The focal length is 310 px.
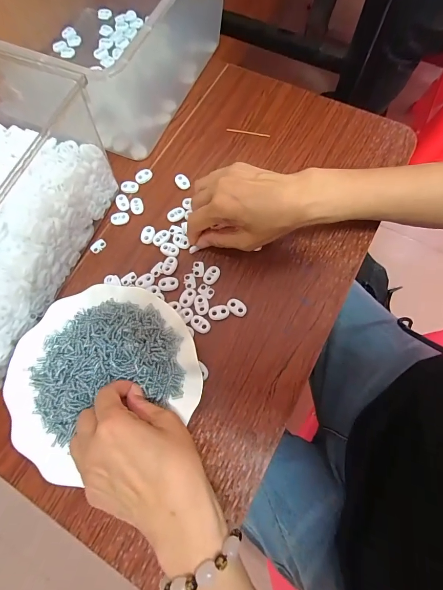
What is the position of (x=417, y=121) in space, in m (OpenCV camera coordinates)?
(0.689, -0.615, 1.081)

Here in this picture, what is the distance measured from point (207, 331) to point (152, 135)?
0.28 m

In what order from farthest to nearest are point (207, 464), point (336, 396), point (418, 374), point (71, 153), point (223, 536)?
point (336, 396) > point (418, 374) > point (71, 153) > point (207, 464) > point (223, 536)

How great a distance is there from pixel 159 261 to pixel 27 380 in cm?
18.1

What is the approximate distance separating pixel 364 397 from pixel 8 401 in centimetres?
41.0

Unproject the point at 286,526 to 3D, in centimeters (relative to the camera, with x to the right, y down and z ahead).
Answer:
(6.9, 24.8, 34.4)

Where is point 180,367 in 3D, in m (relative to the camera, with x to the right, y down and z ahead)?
(-0.041, 0.071, 0.309)

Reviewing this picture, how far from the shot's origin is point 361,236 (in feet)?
1.19

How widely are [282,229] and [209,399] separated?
0.19m

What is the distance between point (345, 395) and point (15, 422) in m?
0.39

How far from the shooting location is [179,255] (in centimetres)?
36.3

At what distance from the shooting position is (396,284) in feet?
2.79

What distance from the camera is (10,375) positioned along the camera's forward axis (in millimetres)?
311

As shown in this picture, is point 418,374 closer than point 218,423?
No

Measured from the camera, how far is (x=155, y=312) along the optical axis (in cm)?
32.6

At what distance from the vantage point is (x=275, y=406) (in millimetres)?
315

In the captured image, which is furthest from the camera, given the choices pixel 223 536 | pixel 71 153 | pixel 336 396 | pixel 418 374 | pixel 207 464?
pixel 336 396

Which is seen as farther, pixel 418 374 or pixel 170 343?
pixel 418 374

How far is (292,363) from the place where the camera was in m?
0.33

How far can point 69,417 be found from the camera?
0.29 m

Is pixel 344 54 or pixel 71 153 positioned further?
pixel 344 54

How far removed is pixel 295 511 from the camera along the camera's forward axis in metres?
0.35

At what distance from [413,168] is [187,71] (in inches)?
13.49
